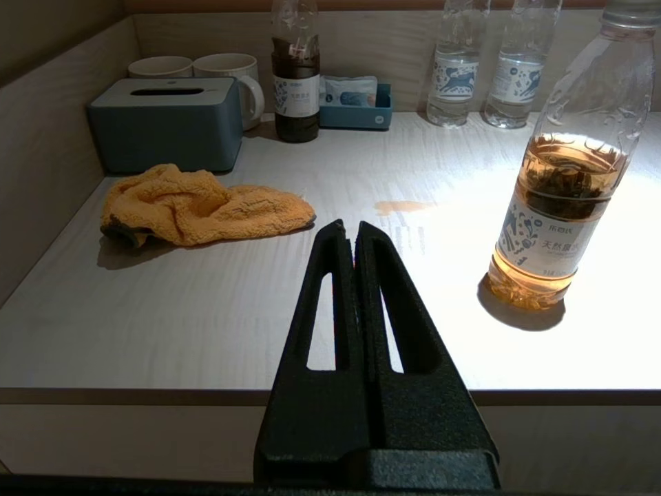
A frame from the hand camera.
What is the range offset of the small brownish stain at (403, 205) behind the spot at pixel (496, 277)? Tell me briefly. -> It's 4.8 inches deeper.
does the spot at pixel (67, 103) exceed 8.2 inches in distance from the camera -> yes
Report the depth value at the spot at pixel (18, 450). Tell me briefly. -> Roughly 14.3 inches.
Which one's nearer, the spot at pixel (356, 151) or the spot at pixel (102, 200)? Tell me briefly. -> That's the spot at pixel (102, 200).
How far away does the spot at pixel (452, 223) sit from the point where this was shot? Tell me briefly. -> It's 19.1 inches away.
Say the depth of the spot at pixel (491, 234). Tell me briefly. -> The depth is 18.6 inches.
